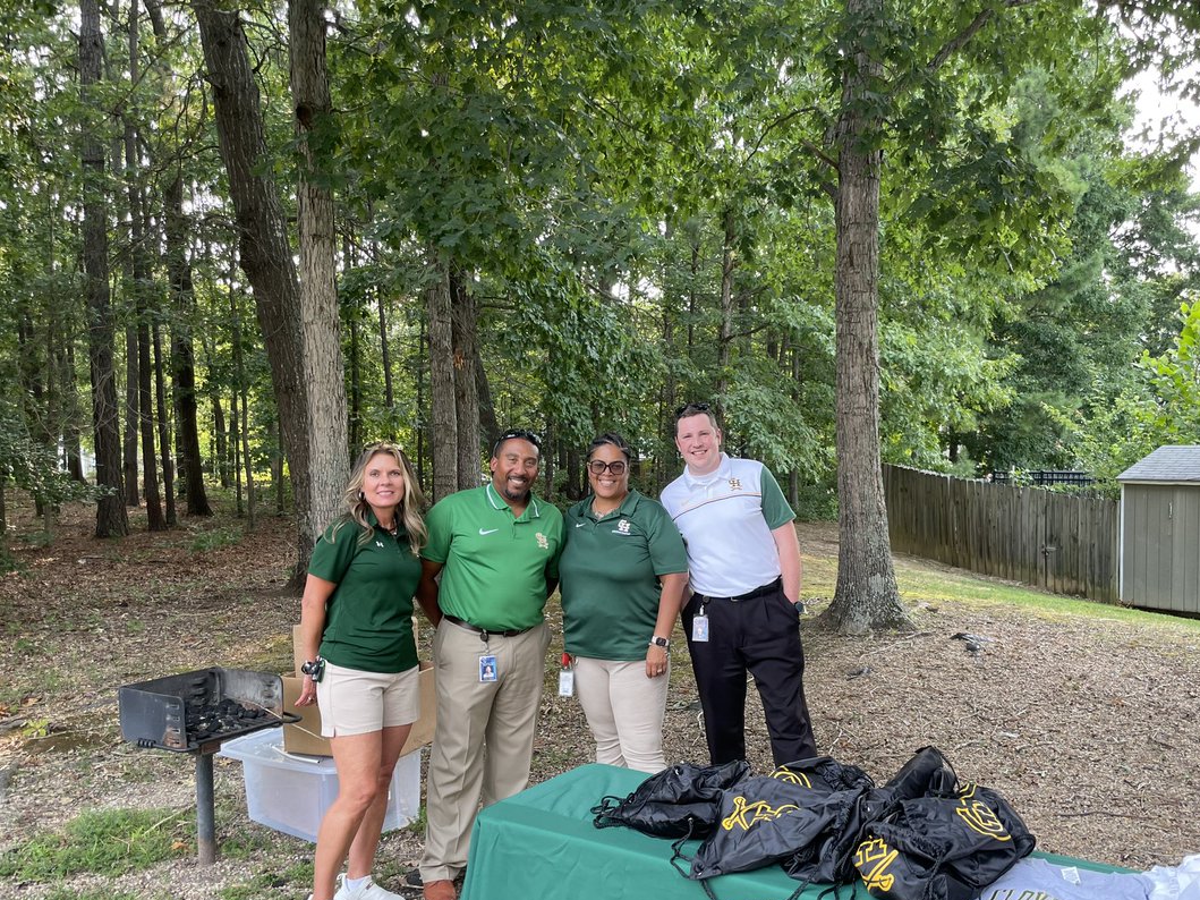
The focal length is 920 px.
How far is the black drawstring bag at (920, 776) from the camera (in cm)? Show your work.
Edges: (882, 787), (956, 774)
Physical size: about 19.6 cm
Size in pixels = sqrt((956 - 882)^2 + (787 - 774)^2) = 75 px
Depth = focal length * physical size / size in pixels = 920 * 19.6 / 75 = 240.4 cm
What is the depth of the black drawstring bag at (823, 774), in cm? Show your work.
Edges: (770, 774), (870, 776)
Physical size: about 27.6 cm
Size in pixels = sqrt((870 - 770)^2 + (776 - 774)^2) = 100 px
Depth = focal length * physical size / size in pixels = 920 * 27.6 / 100 = 253.9 cm
